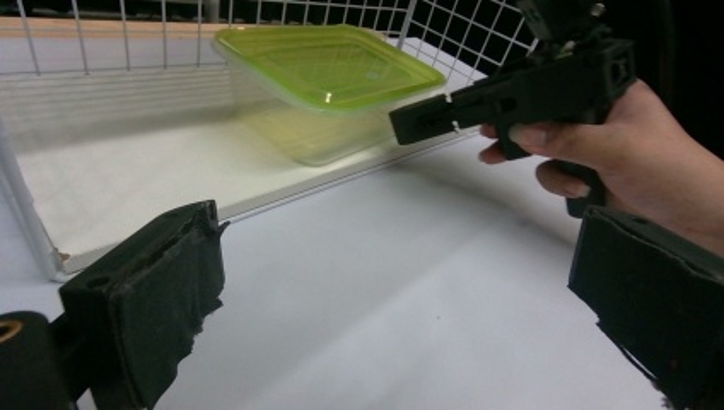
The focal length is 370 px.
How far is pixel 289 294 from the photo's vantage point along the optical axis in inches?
6.92

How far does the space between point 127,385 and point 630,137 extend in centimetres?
24.4

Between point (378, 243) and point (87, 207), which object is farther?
point (378, 243)

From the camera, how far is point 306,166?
0.767ft

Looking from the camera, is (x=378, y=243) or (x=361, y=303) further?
(x=378, y=243)

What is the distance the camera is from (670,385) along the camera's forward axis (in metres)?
0.068

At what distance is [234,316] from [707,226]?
0.817 feet

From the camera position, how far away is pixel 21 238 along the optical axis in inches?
6.30

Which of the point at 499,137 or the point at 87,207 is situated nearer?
the point at 87,207

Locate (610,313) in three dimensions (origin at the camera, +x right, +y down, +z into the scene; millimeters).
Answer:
(55, 24, 80)

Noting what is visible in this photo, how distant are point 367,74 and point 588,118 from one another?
0.158 meters

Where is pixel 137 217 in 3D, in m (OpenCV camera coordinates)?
(-0.101, 0.006, 0.167)

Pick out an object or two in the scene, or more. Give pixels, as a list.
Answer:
- yellow-green lid (330, 69)

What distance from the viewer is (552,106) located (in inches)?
8.01

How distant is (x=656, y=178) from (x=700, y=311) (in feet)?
0.577

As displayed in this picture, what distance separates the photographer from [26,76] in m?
0.226

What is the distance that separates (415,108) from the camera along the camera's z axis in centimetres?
23.9

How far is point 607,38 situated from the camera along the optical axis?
0.203 metres
